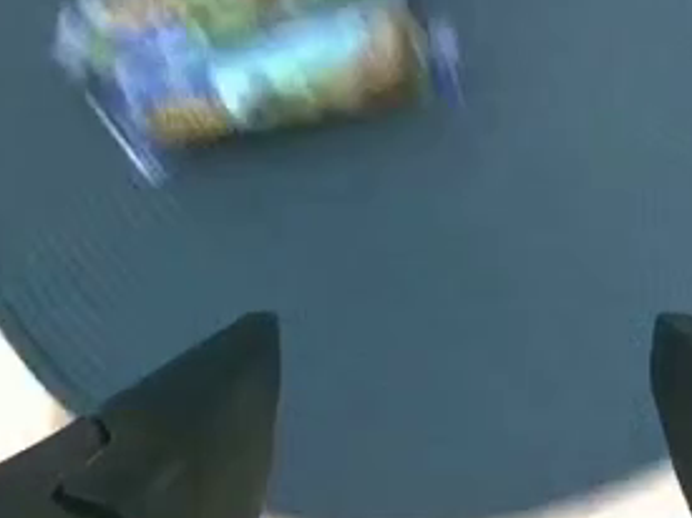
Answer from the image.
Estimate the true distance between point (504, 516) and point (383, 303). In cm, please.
Around 8 cm.
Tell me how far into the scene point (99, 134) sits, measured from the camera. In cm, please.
Around 32 cm.
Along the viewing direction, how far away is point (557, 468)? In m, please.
Around 0.26 m.
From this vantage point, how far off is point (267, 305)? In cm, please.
Around 29 cm.
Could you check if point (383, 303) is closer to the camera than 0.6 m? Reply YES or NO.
YES.
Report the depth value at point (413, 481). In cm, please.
Around 27 cm.
